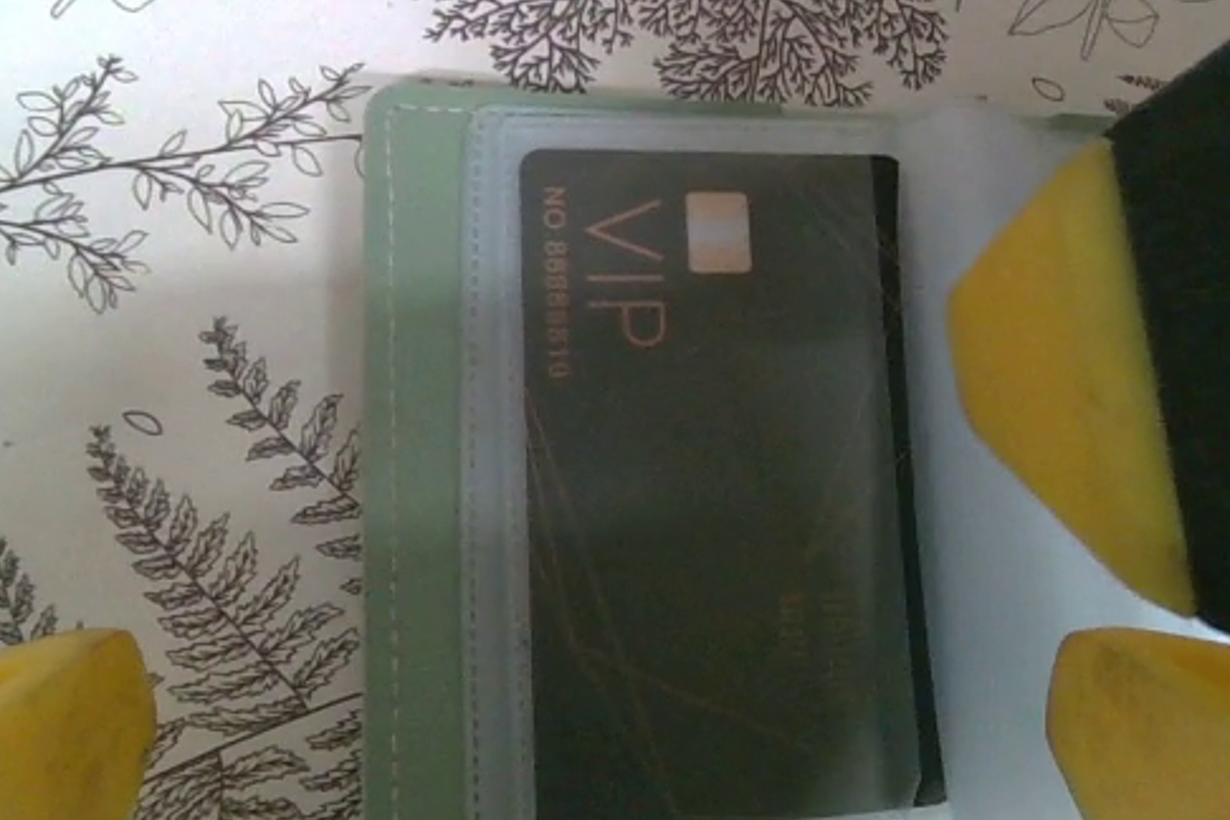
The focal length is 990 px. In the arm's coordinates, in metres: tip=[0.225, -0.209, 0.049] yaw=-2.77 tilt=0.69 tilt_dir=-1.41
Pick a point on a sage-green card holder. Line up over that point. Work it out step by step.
Sage-green card holder: at (674, 636)
Where the gripper would land: (598, 638)
Offset right in the picture ≈ 0.009 m
Offset up in the picture ≈ 0.000 m
Picture right, in the arm's axes = (cos(yaw), sin(yaw)) = (cos(-2.77), sin(-2.77)) = (-0.932, -0.363)
Picture up, in the arm's axes = (-sin(yaw), cos(yaw)) = (0.363, -0.932)
Move = offset right * picture right + offset up * picture up = 0.009 * (-0.932, -0.363) + 0.000 * (0.363, -0.932) = (-0.008, -0.003) m
Target = tip + move = (0.225, -0.209) + (-0.008, -0.003) = (0.217, -0.212) m
Length of the move = sqrt((-0.008)^2 + (-0.003)^2) = 0.009 m
Lined up before the move (within 0.02 m)? 0.009 < 0.02, so yes
